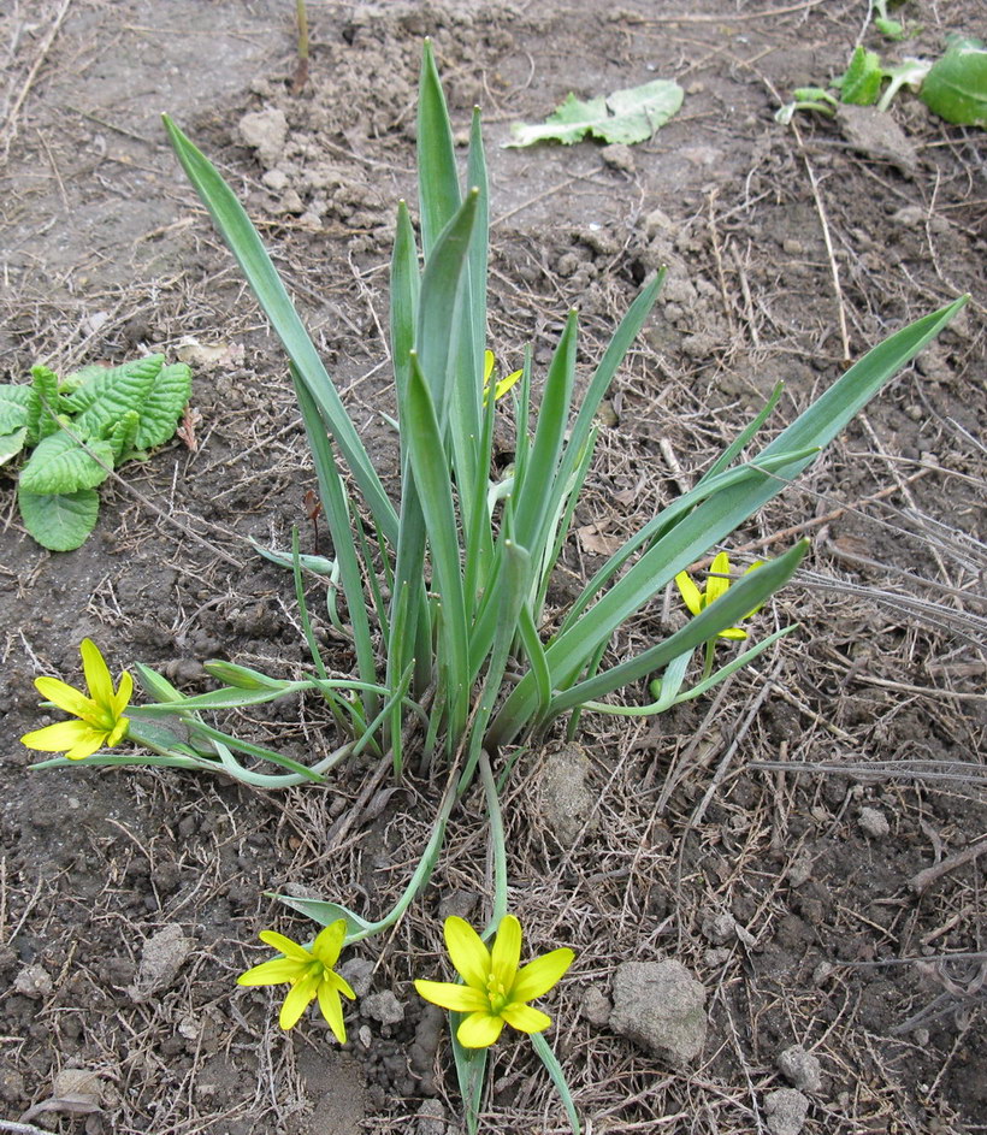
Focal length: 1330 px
> Need to know the nearer one: the yellow star-shaped flower near (494, 982) or the green leaf blade near (66, 465).
The yellow star-shaped flower.
> What is the Euclidean distance between the small stone near (660, 1009) and the green flower stem near (495, 843)?
0.048 m.
> Check whether the distance from the camera to the green flower stem near (495, 843) exceeds 0.48 m. Reply YES or NO.
NO.
> How far back from the lens is the small stone near (660, 1009)?
0.269 m.
> How far does the long pointed leaf near (283, 320) lie from the point of view of this shot?
0.248 m.
> Distance from the green leaf blade near (66, 465) to the long pointed leaf near (283, 320)?
0.107 m.
> So is pixel (656, 432) further from the camera than 0.55 m, would you say? Reply YES or NO.
NO.
> Estimate how far from the lens pixel (580, 898) is.
0.285 m.
